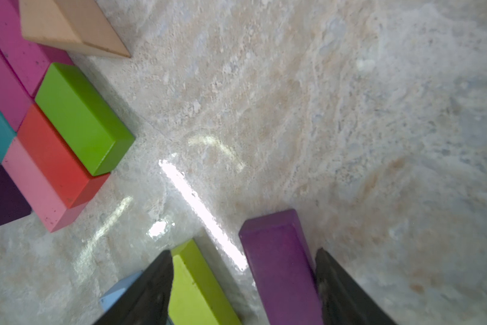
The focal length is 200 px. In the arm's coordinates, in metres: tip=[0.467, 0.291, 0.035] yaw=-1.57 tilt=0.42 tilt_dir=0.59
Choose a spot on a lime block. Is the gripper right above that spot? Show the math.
Lime block: pixel (196, 283)
Spot straight below the gripper: (250, 256)
Offset right in the picture ≈ -0.031 m
Offset up in the picture ≈ -0.023 m
Picture right, in the arm's axes = (cos(yaw), sin(yaw)) = (cos(-1.57), sin(-1.57)) = (0.001, -1.000)
Picture up, in the arm's axes = (-sin(yaw), cos(yaw)) = (1.000, 0.001)
Move = offset right × picture right + offset up × picture up = -0.031 × (0.001, -1.000) + (-0.023) × (1.000, 0.001) = (-0.023, 0.031) m
Target = tip + move = (0.467, 0.291) + (-0.023, 0.031) = (0.444, 0.322) m
Length of the move = √((-0.023)² + 0.031²) = 0.039 m
Lined up (within 0.02 m)? 0.039 ≥ 0.02, so no
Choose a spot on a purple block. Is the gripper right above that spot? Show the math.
Purple block: pixel (281, 271)
Spot straight below the gripper: (250, 256)
Offset right in the picture ≈ 0.015 m
Offset up in the picture ≈ -0.005 m
Picture right, in the arm's axes = (cos(yaw), sin(yaw)) = (cos(-1.57), sin(-1.57)) = (0.001, -1.000)
Picture up, in the arm's axes = (-sin(yaw), cos(yaw)) = (1.000, 0.001)
Move = offset right × picture right + offset up × picture up = 0.015 × (0.001, -1.000) + (-0.005) × (1.000, 0.001) = (-0.005, -0.015) m
Target = tip + move = (0.467, 0.291) + (-0.005, -0.015) = (0.462, 0.276) m
Length of the move = √((-0.005)² + (-0.015)²) = 0.016 m
Lined up (within 0.02 m)? 0.016 < 0.02, so yes
